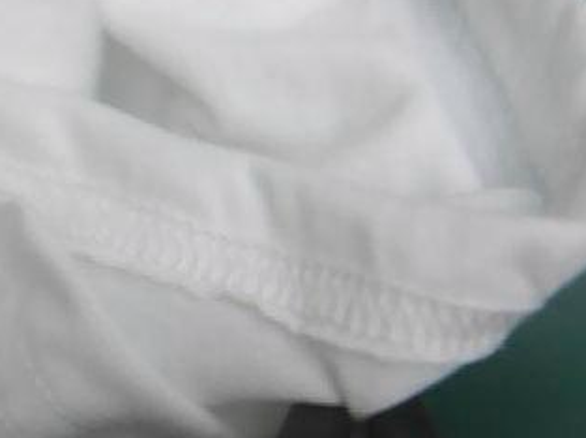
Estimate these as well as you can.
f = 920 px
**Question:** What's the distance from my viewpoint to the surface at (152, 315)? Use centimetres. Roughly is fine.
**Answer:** About 13 cm.

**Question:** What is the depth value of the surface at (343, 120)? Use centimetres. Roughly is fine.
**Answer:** The depth is 14 cm.

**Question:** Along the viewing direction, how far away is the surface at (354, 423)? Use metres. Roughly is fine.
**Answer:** The surface at (354, 423) sits about 0.11 m away.

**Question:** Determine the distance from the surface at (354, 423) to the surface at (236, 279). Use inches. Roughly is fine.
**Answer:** I'd say 1 in.

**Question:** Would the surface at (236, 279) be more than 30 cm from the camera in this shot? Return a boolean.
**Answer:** false

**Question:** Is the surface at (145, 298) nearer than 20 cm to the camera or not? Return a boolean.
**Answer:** true

